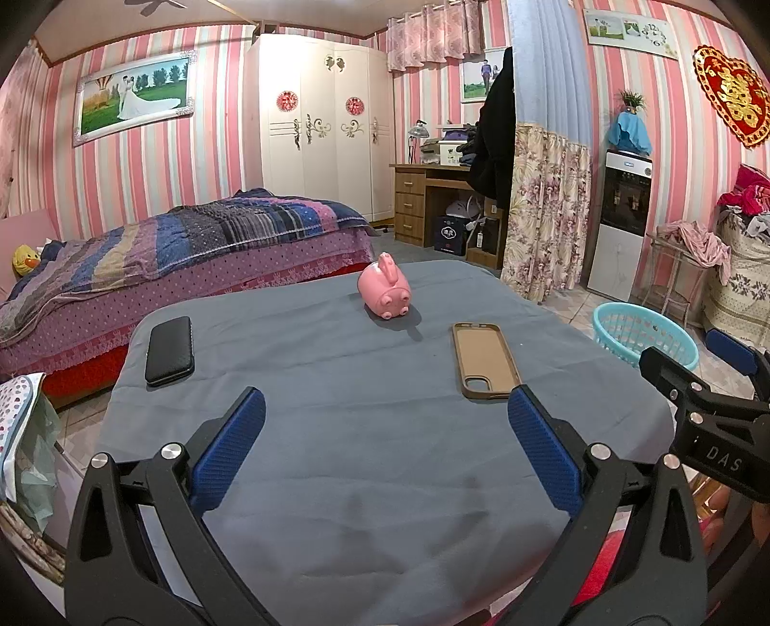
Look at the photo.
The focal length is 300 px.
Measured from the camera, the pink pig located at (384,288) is 446mm away.
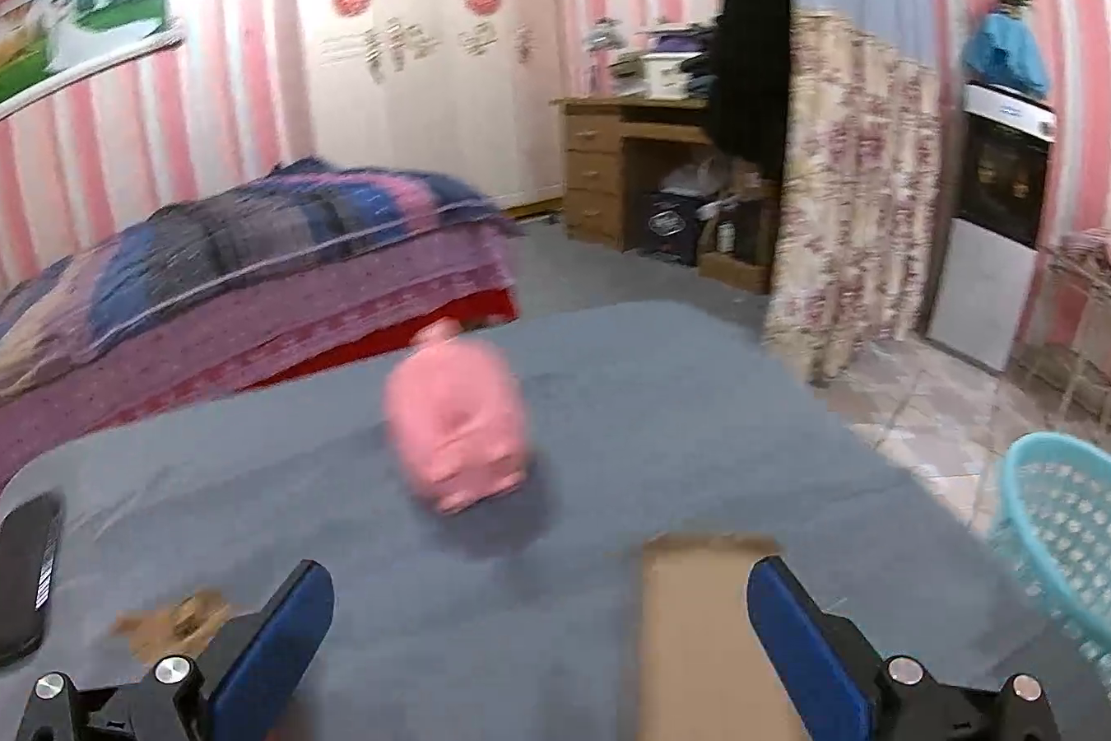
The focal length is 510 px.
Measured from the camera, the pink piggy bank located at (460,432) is 252mm away.
